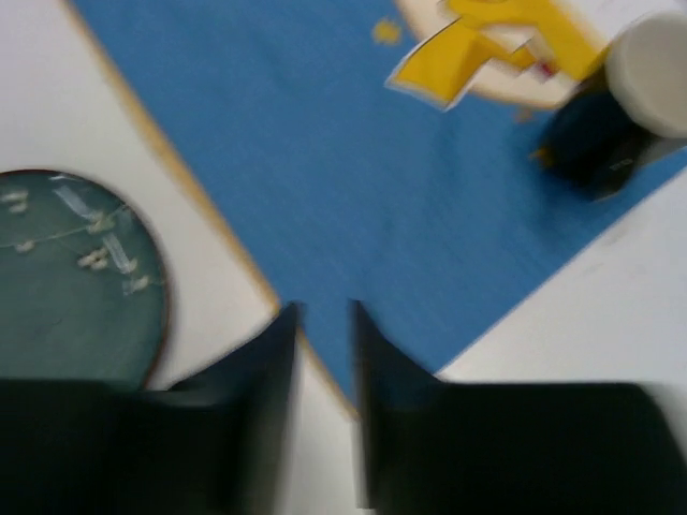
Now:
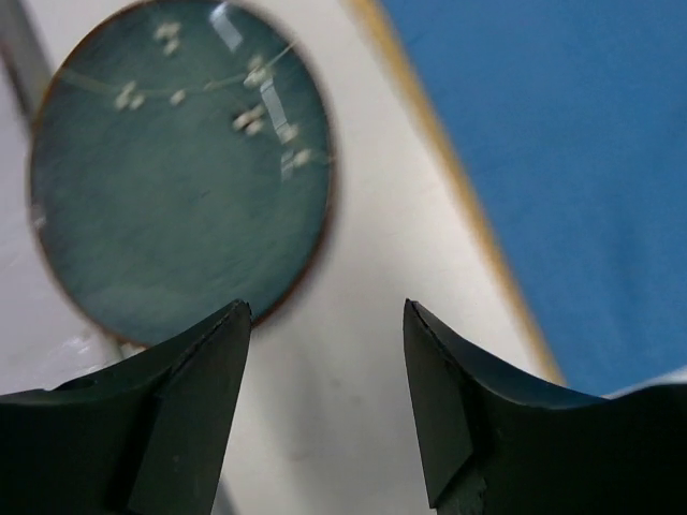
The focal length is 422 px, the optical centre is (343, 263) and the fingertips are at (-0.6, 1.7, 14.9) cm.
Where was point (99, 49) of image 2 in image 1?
out of view
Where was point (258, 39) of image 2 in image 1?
[97, 199]
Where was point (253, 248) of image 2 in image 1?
[103, 360]
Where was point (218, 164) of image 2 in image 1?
[67, 296]
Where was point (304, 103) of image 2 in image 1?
[140, 243]
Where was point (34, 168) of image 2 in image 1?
out of view
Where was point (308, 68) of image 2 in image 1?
[141, 218]
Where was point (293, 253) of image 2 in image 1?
[139, 358]
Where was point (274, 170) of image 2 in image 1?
[117, 295]
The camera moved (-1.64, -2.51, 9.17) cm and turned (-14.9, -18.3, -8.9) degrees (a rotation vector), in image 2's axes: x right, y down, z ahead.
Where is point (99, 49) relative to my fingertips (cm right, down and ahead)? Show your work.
Match in image 1: out of view, so can't triangulate
Depth ≈ 26.2 cm
Right of the camera ≈ -15.4 cm
Down from the camera ≈ -13.5 cm
From the fingertips = (right, down, depth) − fingertips = (-15.4, -13.5, 26.2) − (-0.6, 1.7, 14.9) = (-14.8, -15.2, 11.3) cm
Between the fingers? no
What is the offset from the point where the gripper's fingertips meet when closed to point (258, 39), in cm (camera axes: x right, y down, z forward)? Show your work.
Match in image 1: (97, 199)
Lens distortion: small, but the point shifts too little to triangulate reliably
Depth ≈ 24.4 cm
Right of the camera ≈ -5.0 cm
Down from the camera ≈ -13.2 cm
From the fingertips = (right, down, depth) − fingertips = (-5.0, -13.2, 24.4) − (-0.6, 1.7, 14.9) = (-4.4, -14.9, 9.5) cm
Between the fingers? no
